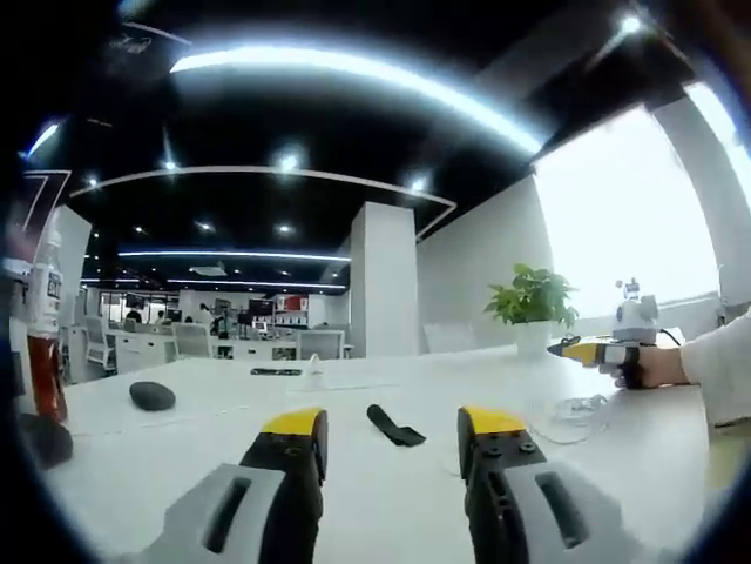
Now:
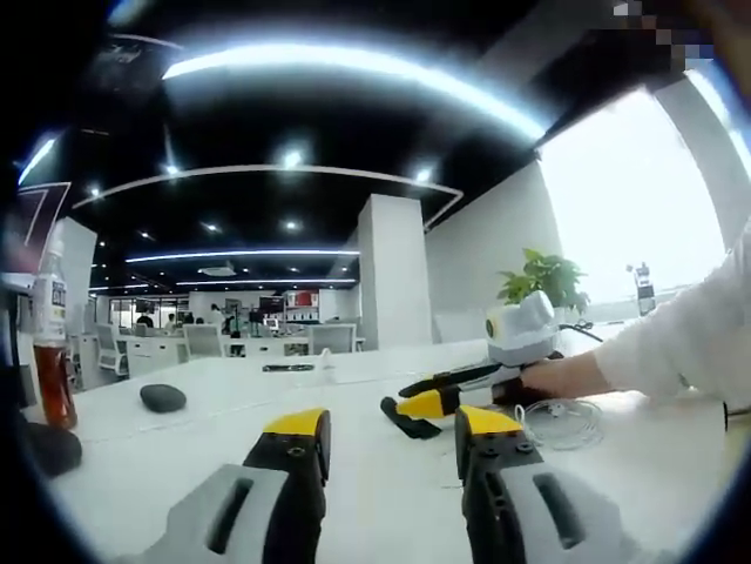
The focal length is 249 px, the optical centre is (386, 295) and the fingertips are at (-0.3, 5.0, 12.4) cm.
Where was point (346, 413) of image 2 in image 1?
[335, 418]
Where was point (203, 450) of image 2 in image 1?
[193, 450]
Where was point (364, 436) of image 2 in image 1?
[353, 441]
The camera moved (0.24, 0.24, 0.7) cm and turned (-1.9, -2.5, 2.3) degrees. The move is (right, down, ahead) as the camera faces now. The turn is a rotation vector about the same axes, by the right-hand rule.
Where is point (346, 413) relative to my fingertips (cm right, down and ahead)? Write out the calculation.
Same point in image 1: (335, 418)
Lens distortion: small
Without the rotation = (335, 418) rotated by (1.9, 2.5, -2.3) degrees = (352, 409)
Shift in x = 352 - 346 = 6 px, too small to triangulate
Estimated depth: about 30.1 cm
Right of the camera: about -5.3 cm
Down from the camera: about 15.5 cm
Offset = (right, down, depth) - fingertips = (-5.3, 15.5, 30.1) - (-0.3, 5.0, 12.4) = (-5.0, 10.5, 17.7) cm
Between the fingers? no
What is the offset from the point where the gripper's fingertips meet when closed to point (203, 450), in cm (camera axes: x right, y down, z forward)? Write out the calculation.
Same point in image 1: (193, 450)
Lens distortion: too large to triangulate
Estimated depth: about 15.2 cm
Right of the camera: about -17.4 cm
Down from the camera: about 14.7 cm
Offset = (right, down, depth) - fingertips = (-17.4, 14.7, 15.2) - (-0.3, 5.0, 12.4) = (-17.1, 9.7, 2.8) cm
Between the fingers? no
